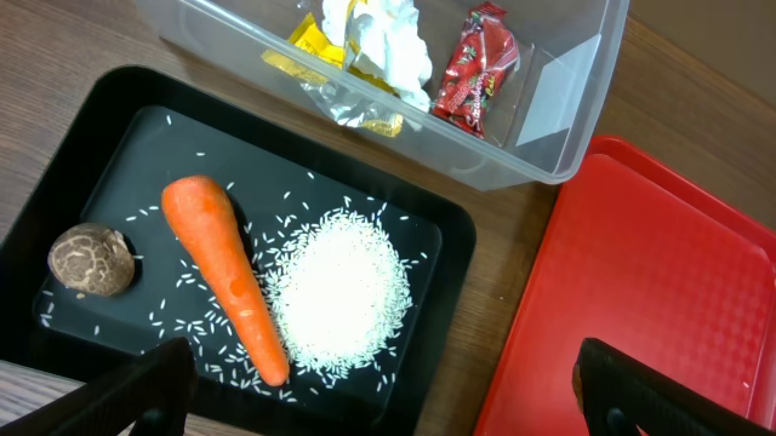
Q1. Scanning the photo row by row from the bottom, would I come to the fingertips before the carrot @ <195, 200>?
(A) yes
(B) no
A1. A

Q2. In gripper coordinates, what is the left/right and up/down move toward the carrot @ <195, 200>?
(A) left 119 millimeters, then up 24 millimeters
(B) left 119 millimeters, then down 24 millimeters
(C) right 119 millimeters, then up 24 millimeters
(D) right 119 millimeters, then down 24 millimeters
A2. B

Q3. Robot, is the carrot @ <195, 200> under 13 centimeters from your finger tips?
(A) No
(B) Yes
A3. A

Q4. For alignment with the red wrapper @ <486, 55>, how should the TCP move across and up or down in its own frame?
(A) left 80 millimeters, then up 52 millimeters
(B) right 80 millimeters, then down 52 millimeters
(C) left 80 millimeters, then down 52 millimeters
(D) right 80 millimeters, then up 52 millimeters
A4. D

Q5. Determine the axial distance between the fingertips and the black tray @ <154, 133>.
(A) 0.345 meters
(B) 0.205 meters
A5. B

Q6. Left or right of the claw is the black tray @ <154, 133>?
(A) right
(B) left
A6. B

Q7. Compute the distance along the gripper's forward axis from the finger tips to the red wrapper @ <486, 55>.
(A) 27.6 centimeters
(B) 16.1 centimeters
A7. A

